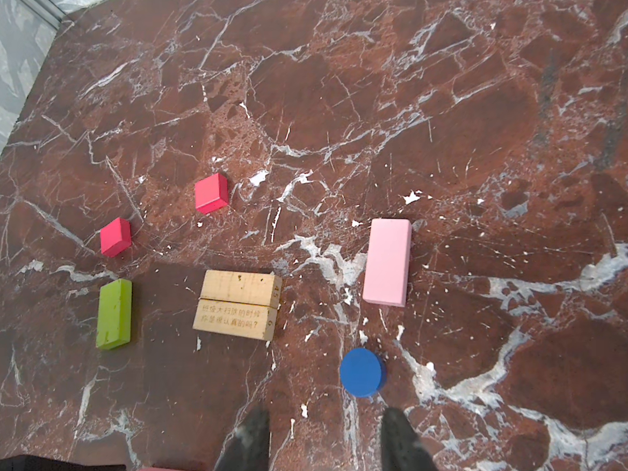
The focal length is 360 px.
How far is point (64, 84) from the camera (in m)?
0.62
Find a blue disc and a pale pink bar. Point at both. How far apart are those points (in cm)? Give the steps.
Blue disc: at (363, 372), depth ≈ 25.2 cm
Pale pink bar: at (385, 283), depth ≈ 26.7 cm
Difference across the image ≈ 5.8 cm
Depth difference = 26.7 − 25.2 = 1.5 cm
Total distance = √(difference across the image² + depth difference²) = √(5.8² + 1.5²) = 6.0 cm
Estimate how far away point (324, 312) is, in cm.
29.4
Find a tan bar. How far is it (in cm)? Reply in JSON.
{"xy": [249, 320], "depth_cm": 30.2}
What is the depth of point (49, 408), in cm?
37.7
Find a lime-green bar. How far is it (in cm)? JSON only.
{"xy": [116, 291], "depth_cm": 37.5}
